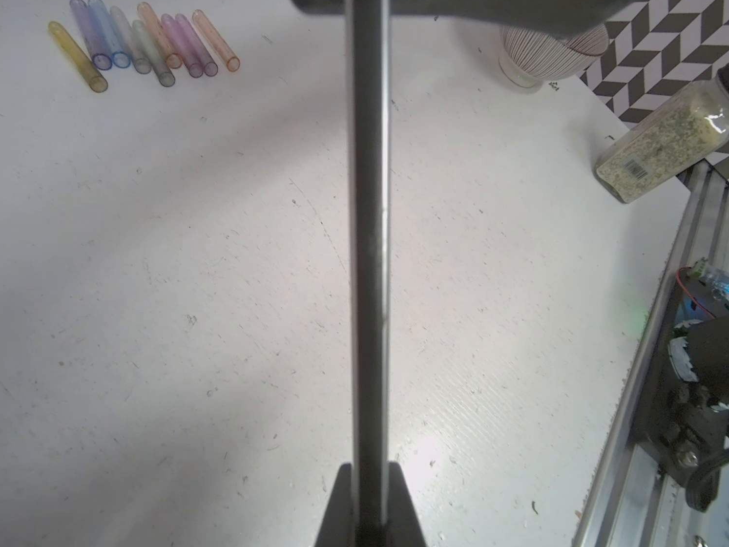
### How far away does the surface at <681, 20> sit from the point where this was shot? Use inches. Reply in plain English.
The camera sees the surface at <681, 20> at a depth of 16.5in.

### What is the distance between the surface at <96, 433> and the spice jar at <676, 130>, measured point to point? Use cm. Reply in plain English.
Going straight from the surface at <96, 433> to the spice jar at <676, 130> covers 46.8cm.

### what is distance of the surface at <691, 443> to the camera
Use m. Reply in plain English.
The camera sees the surface at <691, 443> at a depth of 0.241m.

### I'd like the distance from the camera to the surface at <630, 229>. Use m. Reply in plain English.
In camera coordinates, the surface at <630, 229> has a depth of 0.343m.

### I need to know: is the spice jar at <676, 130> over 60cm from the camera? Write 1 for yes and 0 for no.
0

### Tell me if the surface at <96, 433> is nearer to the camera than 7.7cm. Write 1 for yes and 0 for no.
0

